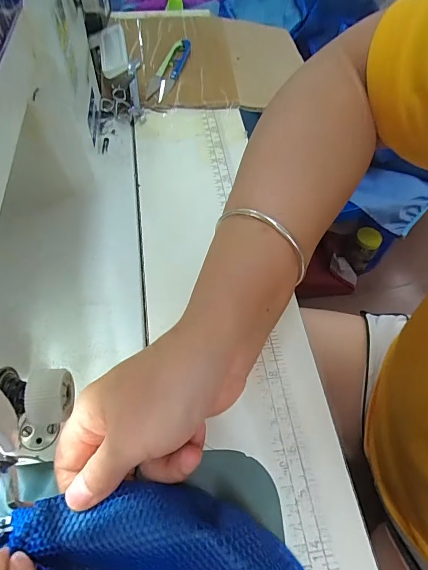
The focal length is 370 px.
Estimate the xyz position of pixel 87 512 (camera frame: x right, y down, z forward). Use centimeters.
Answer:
(-6.8, 12.3, 20.0)

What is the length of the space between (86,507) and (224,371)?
0.352 ft

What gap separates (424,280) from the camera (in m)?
1.21

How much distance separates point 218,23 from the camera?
0.52 metres

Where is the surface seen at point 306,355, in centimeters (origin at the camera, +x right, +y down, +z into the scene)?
(7.0, 5.3, 27.6)

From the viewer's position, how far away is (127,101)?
41.2cm

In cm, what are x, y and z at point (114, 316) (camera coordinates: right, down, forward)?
(-7.7, 2.4, 28.6)

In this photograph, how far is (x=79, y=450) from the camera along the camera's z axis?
0.20 m

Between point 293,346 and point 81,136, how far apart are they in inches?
10.27

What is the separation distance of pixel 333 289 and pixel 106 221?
3.060 feet

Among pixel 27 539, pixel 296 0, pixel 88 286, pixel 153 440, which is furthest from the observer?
pixel 296 0

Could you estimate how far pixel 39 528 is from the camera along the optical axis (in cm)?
19.9

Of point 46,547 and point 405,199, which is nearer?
point 46,547

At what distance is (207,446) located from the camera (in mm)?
241

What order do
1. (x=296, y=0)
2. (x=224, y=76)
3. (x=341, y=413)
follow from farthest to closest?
(x=296, y=0) → (x=341, y=413) → (x=224, y=76)

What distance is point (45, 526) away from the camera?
200 mm

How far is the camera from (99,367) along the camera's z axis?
26.4cm

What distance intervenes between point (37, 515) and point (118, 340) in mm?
115

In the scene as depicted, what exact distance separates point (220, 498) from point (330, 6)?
0.81 m

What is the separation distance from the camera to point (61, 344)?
0.27 m

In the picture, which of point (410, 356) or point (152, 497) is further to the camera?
point (410, 356)

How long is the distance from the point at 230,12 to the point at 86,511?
32.00 inches

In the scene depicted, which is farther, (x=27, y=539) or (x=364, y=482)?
(x=364, y=482)
